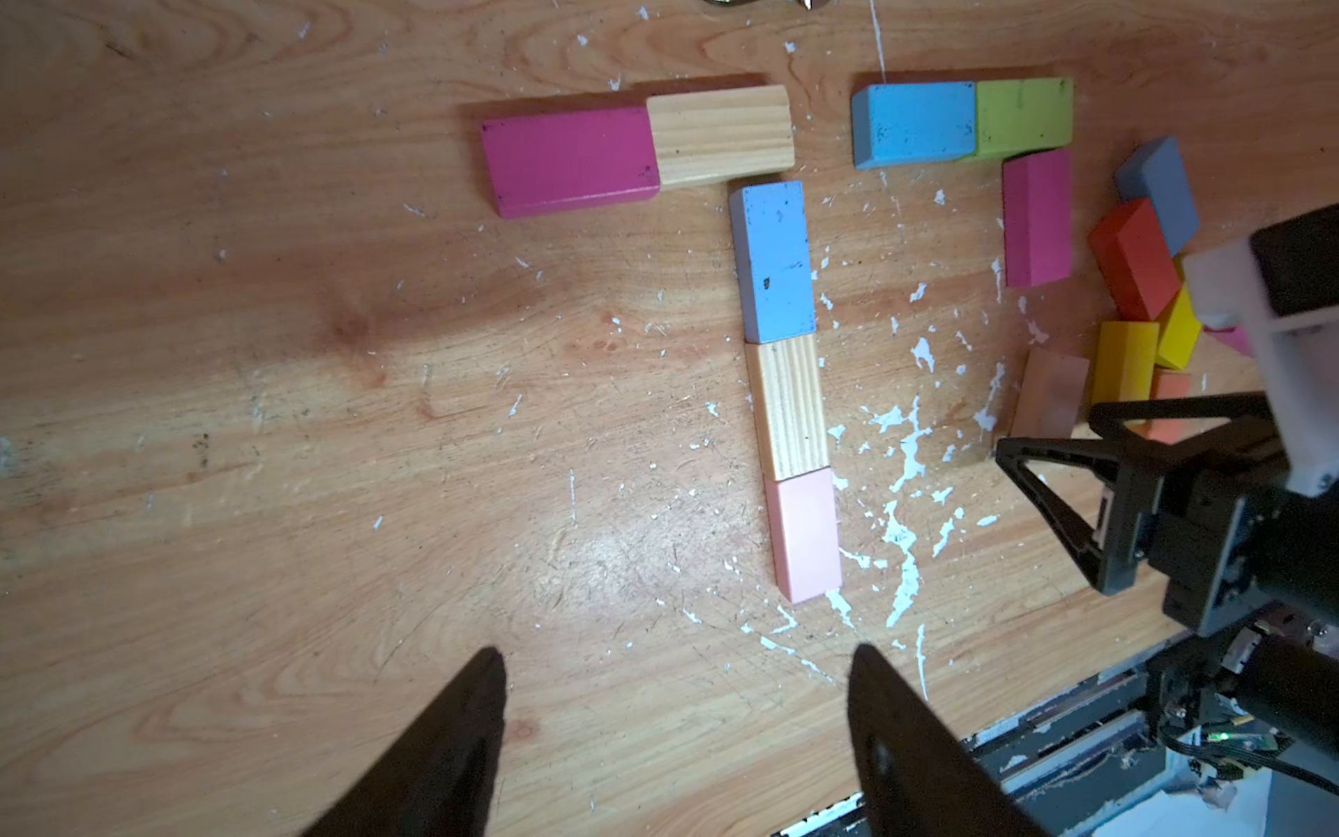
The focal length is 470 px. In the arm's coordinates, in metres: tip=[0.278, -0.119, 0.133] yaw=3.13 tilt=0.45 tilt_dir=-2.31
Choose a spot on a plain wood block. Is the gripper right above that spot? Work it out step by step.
Plain wood block: at (722, 134)
Where the gripper would land: (594, 492)
Error right in the picture ~ 0.051 m
Error up in the picture ~ 0.136 m
Picture right, in the arm's axes = (cos(yaw), sin(yaw)) = (cos(3.13), sin(3.13)) = (-1.000, 0.012)
Picture up, in the arm's axes = (-sin(yaw), cos(yaw)) = (-0.012, -1.000)
Move = error right * picture right + error up * picture up = 0.051 * (-1.000, 0.012) + 0.136 * (-0.012, -1.000) = (-0.053, -0.135) m
Target = tip + move = (0.278, -0.119) + (-0.053, -0.135) = (0.225, -0.254) m
Distance to move = sqrt((-0.053)**2 + (-0.135)**2) = 0.145 m
Lined up (within 0.02 m)? 0.145 >= 0.02, so no
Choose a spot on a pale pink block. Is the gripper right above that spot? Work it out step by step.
Pale pink block: at (802, 501)
Where the gripper would land: (594, 492)
Error right in the picture ~ 0.095 m
Error up in the picture ~ -0.009 m
Picture right, in the arm's axes = (cos(yaw), sin(yaw)) = (cos(3.13), sin(3.13)) = (-1.000, 0.012)
Picture up, in the arm's axes = (-sin(yaw), cos(yaw)) = (-0.012, -1.000)
Move = error right * picture right + error up * picture up = 0.095 * (-1.000, 0.012) + (-0.009) * (-0.012, -1.000) = (-0.095, 0.010) m
Target = tip + move = (0.278, -0.119) + (-0.095, 0.010) = (0.183, -0.109) m
Distance to move = sqrt((-0.095)**2 + 0.010**2) = 0.096 m
Lined up (within 0.02 m)? 0.096 >= 0.02, so no
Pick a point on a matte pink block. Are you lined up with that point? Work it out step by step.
Matte pink block: at (565, 161)
Where the gripper would land: (594, 492)
Error right in the picture ~ -0.009 m
Error up in the picture ~ 0.121 m
Picture right, in the arm's axes = (cos(yaw), sin(yaw)) = (cos(3.13), sin(3.13)) = (-1.000, 0.012)
Picture up, in the arm's axes = (-sin(yaw), cos(yaw)) = (-0.012, -1.000)
Move = error right * picture right + error up * picture up = -0.009 * (-1.000, 0.012) + 0.121 * (-0.012, -1.000) = (0.008, -0.121) m
Target = tip + move = (0.278, -0.119) + (0.008, -0.121) = (0.286, -0.240) m
Distance to move = sqrt(0.008**2 + (-0.121)**2) = 0.121 m
Lined up (within 0.02 m)? 0.121 >= 0.02, so no
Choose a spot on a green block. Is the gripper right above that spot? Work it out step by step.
Green block: at (1025, 111)
Where the gripper would land: (594, 492)
Error right in the picture ~ 0.208 m
Error up in the picture ~ 0.162 m
Picture right, in the arm's axes = (cos(yaw), sin(yaw)) = (cos(3.13), sin(3.13)) = (-1.000, 0.012)
Picture up, in the arm's axes = (-sin(yaw), cos(yaw)) = (-0.012, -1.000)
Move = error right * picture right + error up * picture up = 0.208 * (-1.000, 0.012) + 0.162 * (-0.012, -1.000) = (-0.210, -0.160) m
Target = tip + move = (0.278, -0.119) + (-0.210, -0.160) = (0.068, -0.279) m
Distance to move = sqrt((-0.210)**2 + (-0.160)**2) = 0.264 m
Lined up (within 0.02 m)? 0.264 >= 0.02, so no
